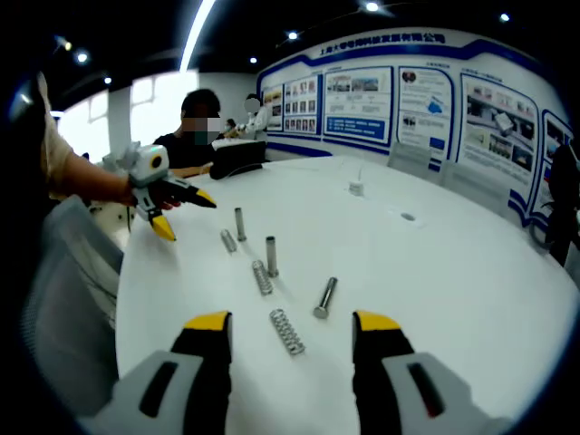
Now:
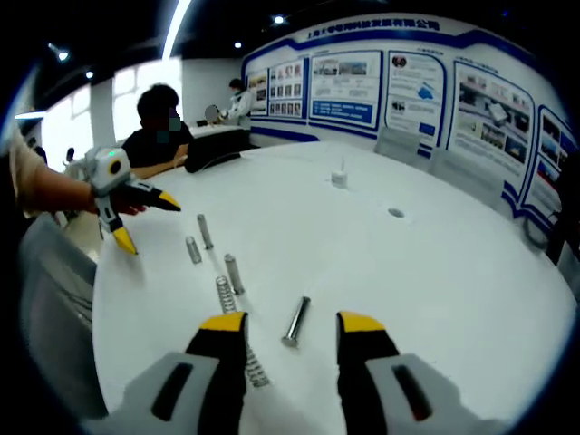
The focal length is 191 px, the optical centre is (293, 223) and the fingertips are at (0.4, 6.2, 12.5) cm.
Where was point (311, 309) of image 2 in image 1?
[338, 289]
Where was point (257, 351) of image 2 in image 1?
[291, 320]
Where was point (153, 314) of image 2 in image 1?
[187, 295]
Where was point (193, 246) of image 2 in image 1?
[228, 238]
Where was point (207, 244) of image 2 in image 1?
[240, 236]
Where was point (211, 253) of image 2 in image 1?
[244, 244]
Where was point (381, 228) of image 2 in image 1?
[395, 230]
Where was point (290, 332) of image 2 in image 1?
[323, 303]
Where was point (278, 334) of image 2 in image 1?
[310, 307]
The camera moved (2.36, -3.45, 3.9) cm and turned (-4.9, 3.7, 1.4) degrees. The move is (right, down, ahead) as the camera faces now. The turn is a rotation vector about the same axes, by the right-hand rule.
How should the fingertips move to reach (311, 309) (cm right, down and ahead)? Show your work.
Same point in image 1: (338, 289)
Lens distortion: too large to triangulate
Depth: about 19.8 cm
Right of the camera: about 2.1 cm
Down from the camera: about 9.6 cm
From the fingertips = (right, down, depth) - fingertips = (2.1, 9.6, 19.8) - (0.4, 6.2, 12.5) = (1.7, 3.4, 7.3) cm
Between the fingers? no
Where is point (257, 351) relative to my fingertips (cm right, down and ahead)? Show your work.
Same point in image 1: (291, 320)
Lens distortion: too large to triangulate
Depth: about 15.4 cm
Right of the camera: about -3.5 cm
Down from the camera: about 12.4 cm
From the fingertips = (right, down, depth) - fingertips = (-3.5, 12.4, 15.4) - (0.4, 6.2, 12.5) = (-3.9, 6.2, 2.9) cm
Between the fingers? no
